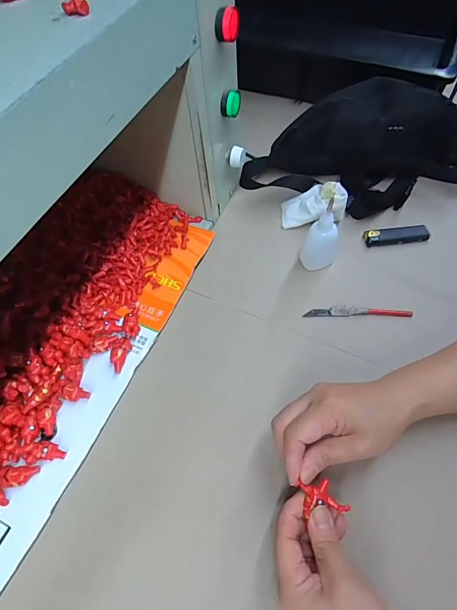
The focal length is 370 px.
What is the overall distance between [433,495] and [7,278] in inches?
19.53

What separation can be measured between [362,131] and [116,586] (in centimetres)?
56.8

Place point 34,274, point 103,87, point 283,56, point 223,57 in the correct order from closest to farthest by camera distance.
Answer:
point 103,87, point 223,57, point 34,274, point 283,56

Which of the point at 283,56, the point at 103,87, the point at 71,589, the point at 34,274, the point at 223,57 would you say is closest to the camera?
the point at 103,87

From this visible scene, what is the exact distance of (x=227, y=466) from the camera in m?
0.365

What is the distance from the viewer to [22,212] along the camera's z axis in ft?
0.702

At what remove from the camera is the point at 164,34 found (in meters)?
0.287

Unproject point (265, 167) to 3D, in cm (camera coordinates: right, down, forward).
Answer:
(5.6, -20.6, 55.7)

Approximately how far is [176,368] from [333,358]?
0.572ft

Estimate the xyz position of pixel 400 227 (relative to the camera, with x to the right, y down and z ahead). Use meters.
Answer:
(0.230, -0.104, 0.495)

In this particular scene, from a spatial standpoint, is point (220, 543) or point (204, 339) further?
point (204, 339)

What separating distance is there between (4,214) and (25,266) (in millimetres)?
272

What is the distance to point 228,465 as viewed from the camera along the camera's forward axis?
1.202 ft

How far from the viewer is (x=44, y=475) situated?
34.4 cm

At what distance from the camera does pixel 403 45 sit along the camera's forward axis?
30.39 inches

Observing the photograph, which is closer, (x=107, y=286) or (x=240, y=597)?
(x=240, y=597)

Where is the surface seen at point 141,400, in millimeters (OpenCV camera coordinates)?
(-92, 101, 391)

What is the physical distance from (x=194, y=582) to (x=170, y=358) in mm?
205

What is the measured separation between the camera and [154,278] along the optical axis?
45.6cm

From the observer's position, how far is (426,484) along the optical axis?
33.9cm

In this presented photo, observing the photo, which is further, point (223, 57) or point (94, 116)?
point (223, 57)

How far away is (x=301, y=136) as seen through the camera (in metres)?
0.511

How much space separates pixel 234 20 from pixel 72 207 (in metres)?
0.285
